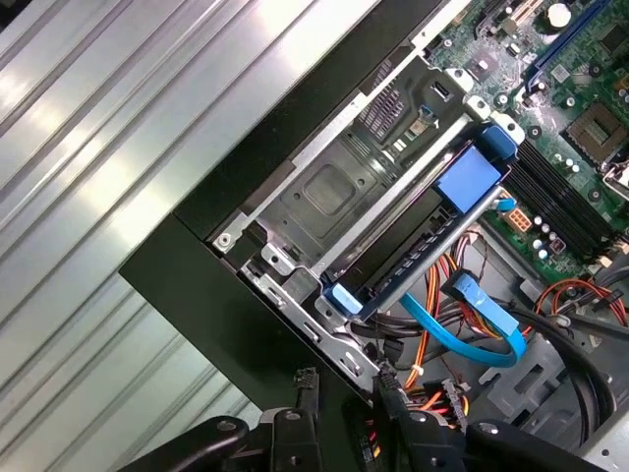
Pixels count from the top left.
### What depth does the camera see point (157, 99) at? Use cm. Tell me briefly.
By my estimate, point (157, 99) is 33.5 cm from the camera.

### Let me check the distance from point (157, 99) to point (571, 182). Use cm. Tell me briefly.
As the crow flies, point (157, 99) to point (571, 182) is 36.1 cm.

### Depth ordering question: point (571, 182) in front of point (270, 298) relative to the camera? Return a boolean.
false

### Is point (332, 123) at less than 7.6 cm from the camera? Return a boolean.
false

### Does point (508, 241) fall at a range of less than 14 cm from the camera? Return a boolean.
false

